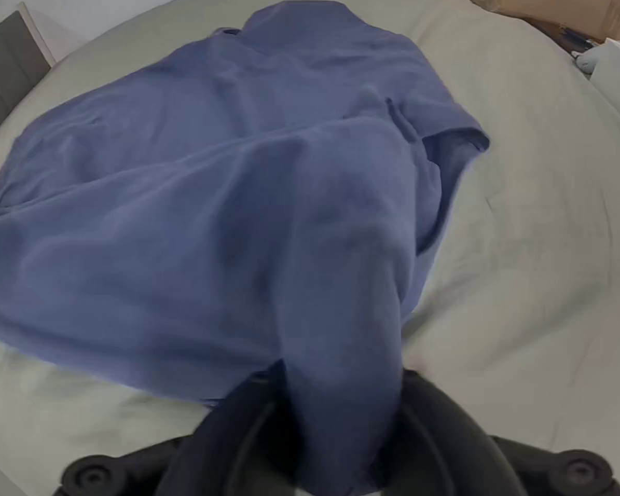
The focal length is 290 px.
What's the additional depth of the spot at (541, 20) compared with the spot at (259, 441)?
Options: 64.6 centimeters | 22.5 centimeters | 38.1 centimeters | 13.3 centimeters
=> 22.5 centimeters
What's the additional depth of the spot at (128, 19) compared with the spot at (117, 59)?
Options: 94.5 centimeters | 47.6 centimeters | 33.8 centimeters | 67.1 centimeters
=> 33.8 centimeters
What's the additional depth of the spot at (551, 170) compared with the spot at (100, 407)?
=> 2.2 centimeters
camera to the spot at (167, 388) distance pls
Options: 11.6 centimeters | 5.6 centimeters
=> 11.6 centimeters
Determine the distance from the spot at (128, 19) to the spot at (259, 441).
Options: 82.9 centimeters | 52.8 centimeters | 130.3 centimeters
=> 130.3 centimeters
